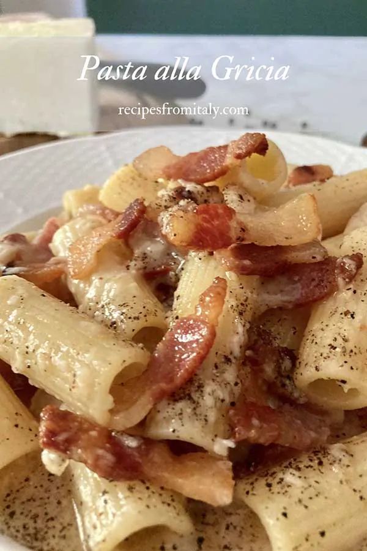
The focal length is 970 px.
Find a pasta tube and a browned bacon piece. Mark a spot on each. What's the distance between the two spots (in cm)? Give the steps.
Pasta tube: at (217, 367), depth ≈ 22.8 cm
Browned bacon piece: at (134, 457), depth ≈ 22.0 cm
Difference across the image ≈ 2.7 cm
Depth difference = 22.8 - 22.0 = 0.8 cm
Straight-line distance = sqrt(difference across the image^2 + depth difference^2) = sqrt(2.7^2 + 0.8^2) = 2.8 cm
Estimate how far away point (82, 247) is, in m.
0.259
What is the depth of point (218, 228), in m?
0.244
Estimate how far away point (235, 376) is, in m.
0.229
